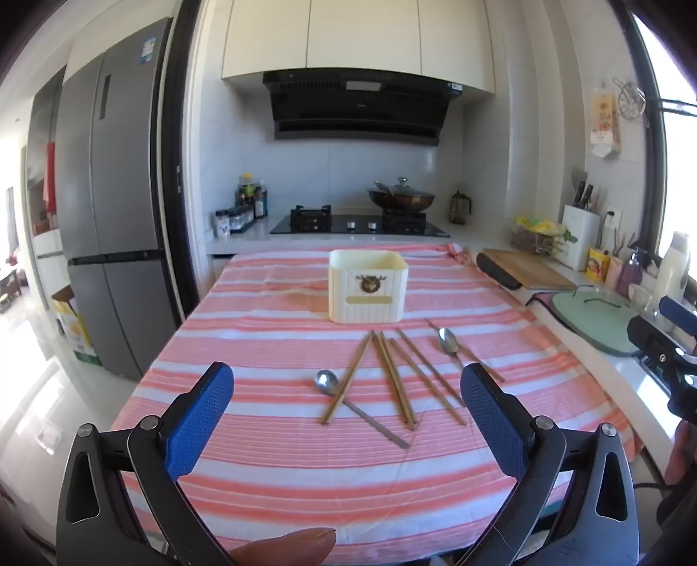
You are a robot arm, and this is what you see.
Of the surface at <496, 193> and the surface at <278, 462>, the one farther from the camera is the surface at <496, 193>.
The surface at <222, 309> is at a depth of 23.7 inches.
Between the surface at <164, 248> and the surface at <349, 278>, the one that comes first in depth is the surface at <349, 278>.
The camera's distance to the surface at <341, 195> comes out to 57.4 inches.
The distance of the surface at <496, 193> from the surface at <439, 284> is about 27.0 inches.
